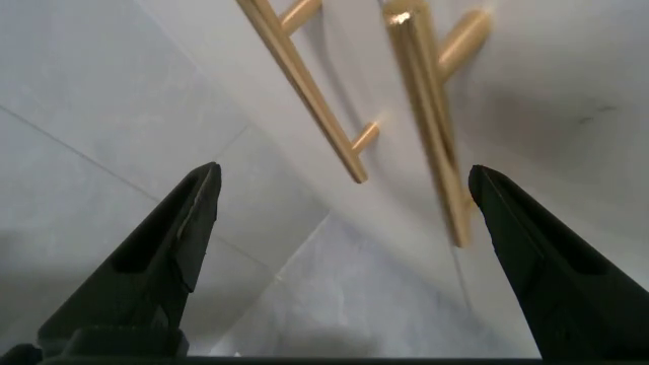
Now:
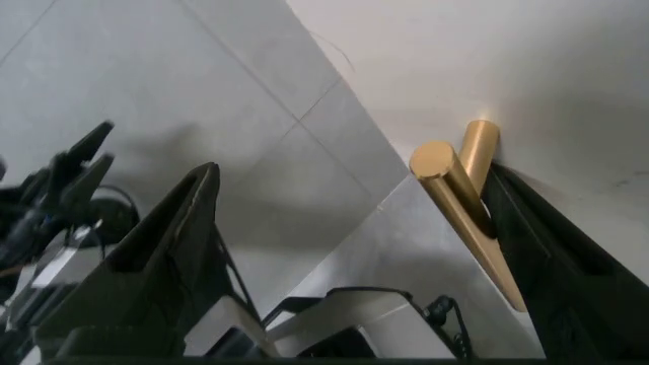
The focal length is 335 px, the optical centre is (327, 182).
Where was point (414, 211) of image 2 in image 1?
[311, 281]
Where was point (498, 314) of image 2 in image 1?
out of view
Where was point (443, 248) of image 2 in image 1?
[341, 323]
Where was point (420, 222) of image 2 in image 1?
[318, 292]
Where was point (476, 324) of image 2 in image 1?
out of view
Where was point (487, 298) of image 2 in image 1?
out of view
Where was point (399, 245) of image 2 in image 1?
[298, 321]
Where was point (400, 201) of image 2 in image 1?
[295, 273]
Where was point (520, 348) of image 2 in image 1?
out of view
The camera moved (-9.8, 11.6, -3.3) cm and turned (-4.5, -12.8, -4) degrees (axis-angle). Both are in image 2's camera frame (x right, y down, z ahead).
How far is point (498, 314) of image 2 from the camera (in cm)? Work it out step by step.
Same point in image 1: out of view, so can't triangulate
Estimated depth ~ 69.1 cm
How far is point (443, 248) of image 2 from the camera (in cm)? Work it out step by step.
Same point in image 1: (341, 323)
Lens distortion: small
Corrected for the turn = (341, 323) rotated by (4.5, 12.8, 4) degrees = (407, 300)
Parallax in y = 300 - 248 = 52 px
Pixels from centre = 300 - 182 = 118 px
Depth = (focal length * move down - pixels from centre * move ahead) / parallax = (335 * 11.6 - 118 * (-3.3)) / 52 = (3886 - (-389.4)) / 52 = 4275.4 / 52 = 82.2 cm
